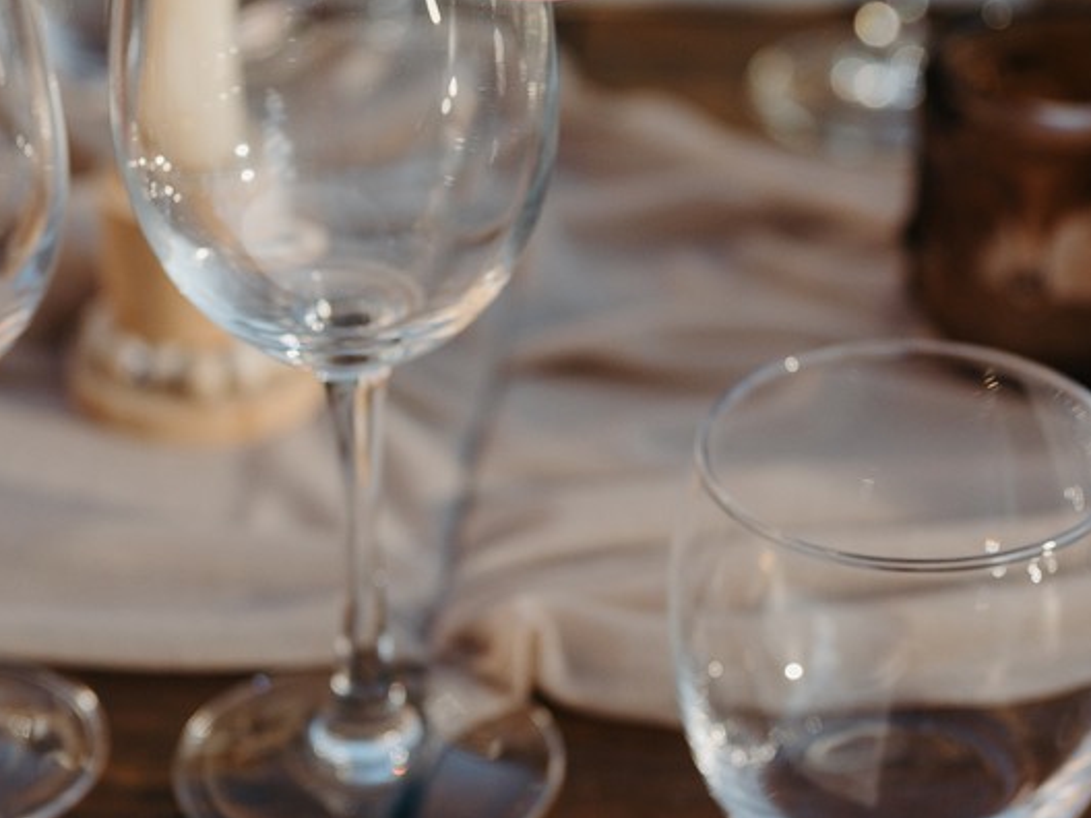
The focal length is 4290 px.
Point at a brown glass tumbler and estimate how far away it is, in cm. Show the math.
Pixel: (1067, 184)
Endpoints: (1056, 368), (1081, 1)
Size in the image = sqrt((1081 - 1056)**2 + (368 - 1)**2) = 368 px
Physical size ~ 8.4 cm
Depth = focal length * physical size / size in the image = 4290 * 8.4 / 368 = 97.9 cm
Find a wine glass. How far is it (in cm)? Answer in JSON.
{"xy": [329, 250], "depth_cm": 84.2}
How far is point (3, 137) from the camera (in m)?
0.836
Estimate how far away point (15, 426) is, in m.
0.988
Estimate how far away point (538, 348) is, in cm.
100.7
